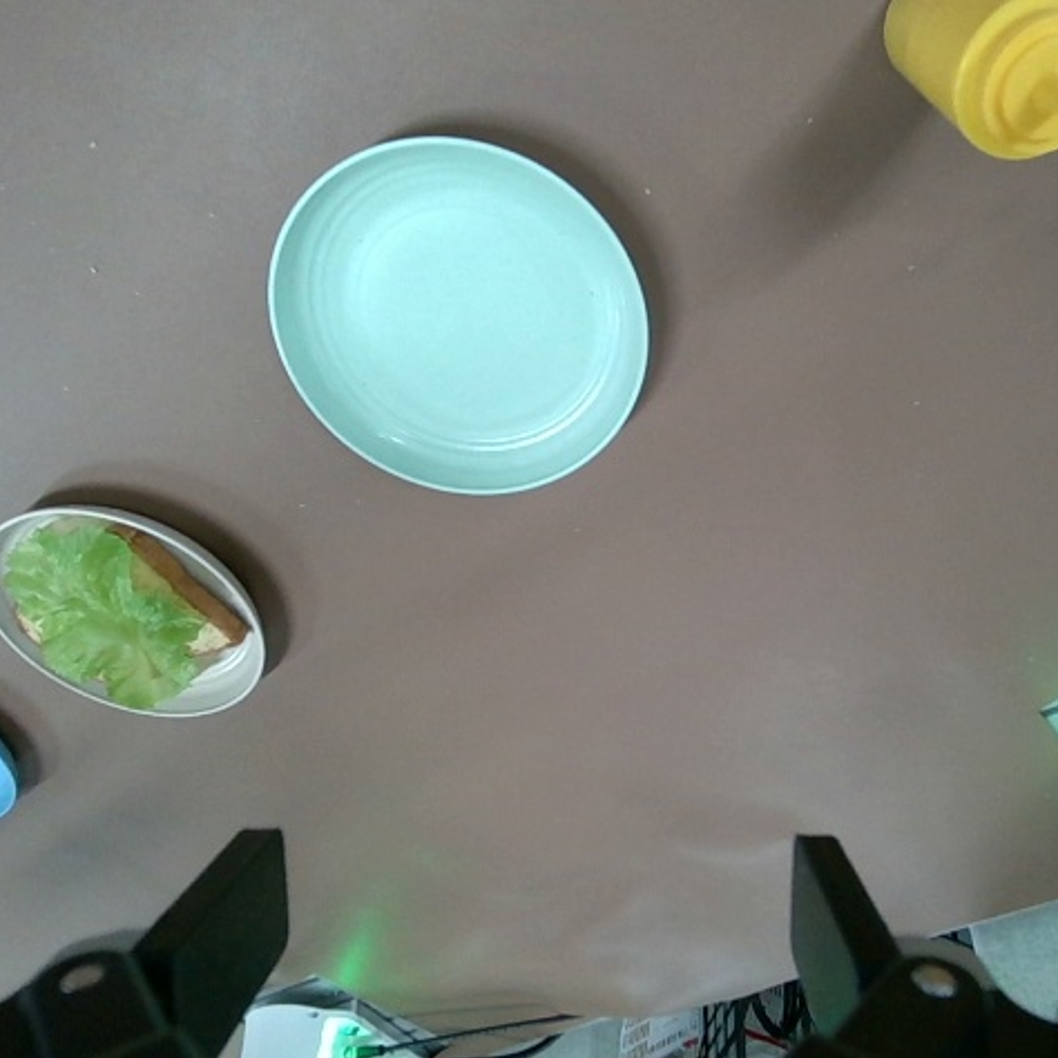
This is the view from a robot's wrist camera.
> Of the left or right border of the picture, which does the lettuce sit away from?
right
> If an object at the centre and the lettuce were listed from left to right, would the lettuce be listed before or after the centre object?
before
